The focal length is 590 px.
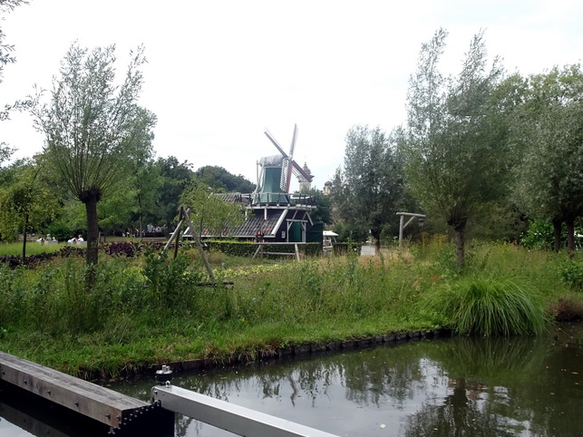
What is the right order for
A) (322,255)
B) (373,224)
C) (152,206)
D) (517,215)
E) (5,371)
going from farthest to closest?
1. (152,206)
2. (373,224)
3. (517,215)
4. (322,255)
5. (5,371)

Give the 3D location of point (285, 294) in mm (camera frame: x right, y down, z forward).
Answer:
(-123, 1375, 10803)

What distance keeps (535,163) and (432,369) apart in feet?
41.6

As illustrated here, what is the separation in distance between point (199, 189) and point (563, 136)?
18487 millimetres

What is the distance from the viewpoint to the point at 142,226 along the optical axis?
53.3 metres

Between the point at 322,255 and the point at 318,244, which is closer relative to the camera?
the point at 322,255

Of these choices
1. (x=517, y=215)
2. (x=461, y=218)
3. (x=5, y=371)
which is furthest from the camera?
(x=517, y=215)

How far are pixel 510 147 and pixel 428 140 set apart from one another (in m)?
2.11

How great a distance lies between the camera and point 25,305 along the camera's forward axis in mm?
8036

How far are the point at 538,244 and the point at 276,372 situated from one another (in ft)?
57.5

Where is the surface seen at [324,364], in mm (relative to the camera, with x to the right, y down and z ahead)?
(454, 2051, 8419)

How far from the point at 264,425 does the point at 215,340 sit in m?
4.16

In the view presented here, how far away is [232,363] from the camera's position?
26.3 ft

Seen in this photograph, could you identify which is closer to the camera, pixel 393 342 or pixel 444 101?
pixel 393 342

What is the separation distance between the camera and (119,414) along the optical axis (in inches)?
182

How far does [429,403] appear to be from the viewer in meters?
6.58

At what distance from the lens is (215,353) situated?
311 inches

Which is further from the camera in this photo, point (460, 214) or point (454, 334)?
point (460, 214)

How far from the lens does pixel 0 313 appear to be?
7.90 m

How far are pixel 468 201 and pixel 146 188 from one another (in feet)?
108

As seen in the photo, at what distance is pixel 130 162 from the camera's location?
10.4m

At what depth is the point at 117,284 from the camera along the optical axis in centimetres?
881

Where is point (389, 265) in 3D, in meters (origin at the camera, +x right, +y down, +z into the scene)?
(2.39, 1.14, 14.69)
